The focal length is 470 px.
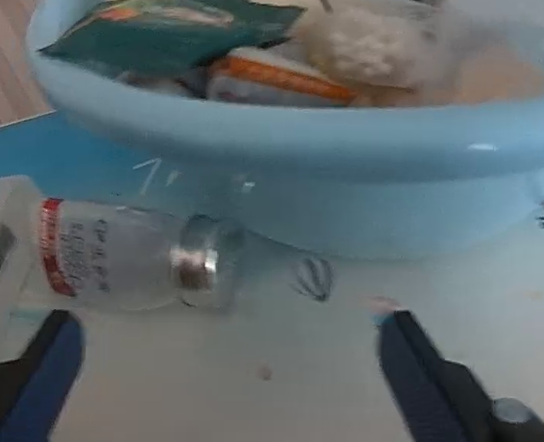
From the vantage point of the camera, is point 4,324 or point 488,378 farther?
point 4,324

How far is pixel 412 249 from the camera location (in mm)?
152

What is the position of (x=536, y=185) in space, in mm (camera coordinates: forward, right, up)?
(123, 78, 9)

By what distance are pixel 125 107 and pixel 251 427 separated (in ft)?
0.329

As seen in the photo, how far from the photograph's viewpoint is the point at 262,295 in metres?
0.165

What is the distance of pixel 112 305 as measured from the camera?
0.547ft

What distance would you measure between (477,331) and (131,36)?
13.5 cm

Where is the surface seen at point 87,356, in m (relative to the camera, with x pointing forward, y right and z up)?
(0.159, -0.067, -0.051)

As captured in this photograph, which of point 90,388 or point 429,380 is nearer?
point 429,380

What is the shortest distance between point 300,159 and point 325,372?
3.51 inches

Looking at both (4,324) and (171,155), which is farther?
(4,324)

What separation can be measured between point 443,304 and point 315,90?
3.18 inches

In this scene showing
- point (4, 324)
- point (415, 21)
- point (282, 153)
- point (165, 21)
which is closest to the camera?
point (282, 153)

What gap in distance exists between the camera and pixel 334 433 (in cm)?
12.9

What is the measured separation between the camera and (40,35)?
12.4cm

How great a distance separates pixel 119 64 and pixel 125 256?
6.6cm

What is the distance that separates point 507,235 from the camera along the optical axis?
0.160 m

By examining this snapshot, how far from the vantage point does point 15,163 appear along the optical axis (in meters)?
0.248

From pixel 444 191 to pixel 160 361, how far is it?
107 millimetres

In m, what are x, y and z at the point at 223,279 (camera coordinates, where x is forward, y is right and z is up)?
(0.152, -0.016, -0.019)

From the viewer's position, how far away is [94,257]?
15.0 centimetres

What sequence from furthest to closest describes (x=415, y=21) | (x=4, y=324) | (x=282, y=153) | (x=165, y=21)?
(x=4, y=324) > (x=415, y=21) > (x=165, y=21) > (x=282, y=153)

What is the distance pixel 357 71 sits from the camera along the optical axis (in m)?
0.140
